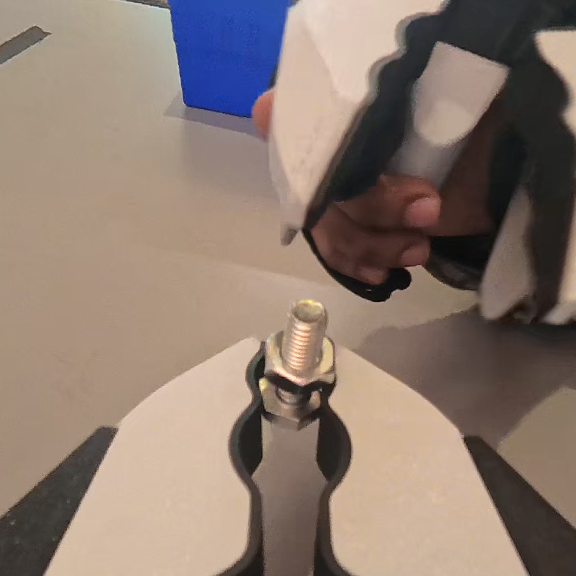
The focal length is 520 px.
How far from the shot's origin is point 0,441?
0.749 feet

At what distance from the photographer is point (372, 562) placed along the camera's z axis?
65mm

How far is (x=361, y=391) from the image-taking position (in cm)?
10.4

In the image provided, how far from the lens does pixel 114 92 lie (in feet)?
1.707

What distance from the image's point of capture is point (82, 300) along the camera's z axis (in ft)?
1.001

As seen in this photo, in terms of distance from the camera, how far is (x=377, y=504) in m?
0.075

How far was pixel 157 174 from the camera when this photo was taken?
41.9 cm

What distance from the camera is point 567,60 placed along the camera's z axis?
0.134 metres

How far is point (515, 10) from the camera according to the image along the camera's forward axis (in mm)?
160
